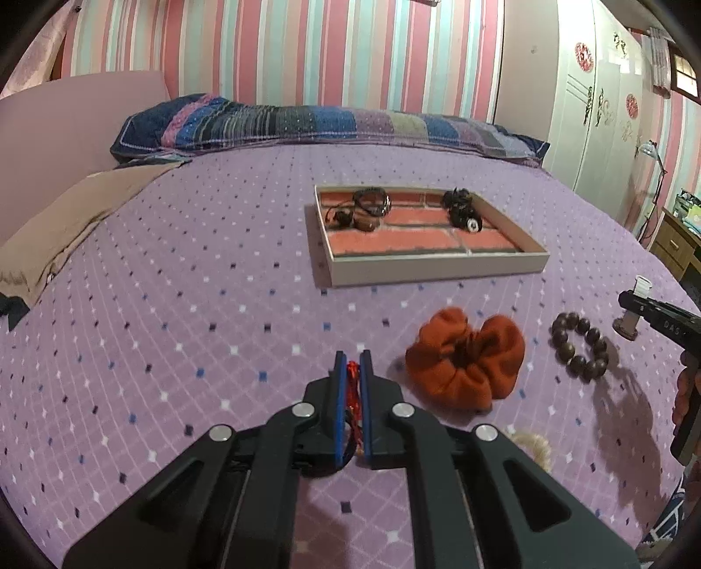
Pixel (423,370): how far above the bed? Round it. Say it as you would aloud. two centimetres
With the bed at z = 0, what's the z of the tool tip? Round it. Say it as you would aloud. seven centimetres
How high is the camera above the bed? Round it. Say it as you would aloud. eighteen centimetres
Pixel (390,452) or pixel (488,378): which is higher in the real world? pixel (390,452)
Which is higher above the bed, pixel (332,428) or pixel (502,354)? pixel (332,428)
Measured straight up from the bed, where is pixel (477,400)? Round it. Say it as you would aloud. three centimetres
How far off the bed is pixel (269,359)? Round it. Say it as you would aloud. zero centimetres
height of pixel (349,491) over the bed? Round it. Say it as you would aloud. zero centimetres
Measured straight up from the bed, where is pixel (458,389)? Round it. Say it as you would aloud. three centimetres
